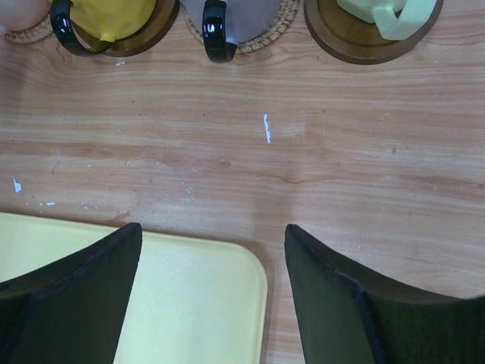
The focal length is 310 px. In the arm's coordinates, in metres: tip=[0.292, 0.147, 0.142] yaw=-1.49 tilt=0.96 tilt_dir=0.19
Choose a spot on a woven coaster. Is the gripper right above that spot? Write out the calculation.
Woven coaster: at (274, 32)
Going straight down, the gripper lands at: (239, 226)
Error right in the image ≈ 0.032 m
Error up in the image ≈ 0.170 m
Image right, in the arm's axes = (cos(yaw), sin(yaw)) = (cos(-1.49), sin(-1.49)) = (0.081, -0.997)
Image up, in the arm's axes = (-sin(yaw), cos(yaw)) = (0.997, 0.081)
Move = error right × image right + error up × image up = 0.032 × (0.081, -0.997) + 0.170 × (0.997, 0.081) = (0.172, -0.018) m
New position = tip + move = (0.292, 0.147) + (0.172, -0.018) = (0.464, 0.129) m
Distance to move = √(0.172² + (-0.018)²) = 0.173 m
Lined up (within 0.02 m)? 0.173 ≥ 0.02, so no
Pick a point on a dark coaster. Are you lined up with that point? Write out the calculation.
Dark coaster: at (350, 39)
Going straight down, the gripper lands at: (239, 226)
Error right in the image ≈ 0.095 m
Error up in the image ≈ 0.156 m
Image right, in the arm's axes = (cos(yaw), sin(yaw)) = (cos(-1.49), sin(-1.49)) = (0.081, -0.997)
Image up, in the arm's axes = (-sin(yaw), cos(yaw)) = (0.997, 0.081)
Move = error right × image right + error up × image up = 0.095 × (0.081, -0.997) + 0.156 × (0.997, 0.081) = (0.163, -0.082) m
New position = tip + move = (0.292, 0.147) + (0.163, -0.082) = (0.455, 0.065) m
Distance to move = √(0.163² + (-0.082)²) = 0.182 m
Lined up (within 0.02 m)? 0.182 ≥ 0.02, so no
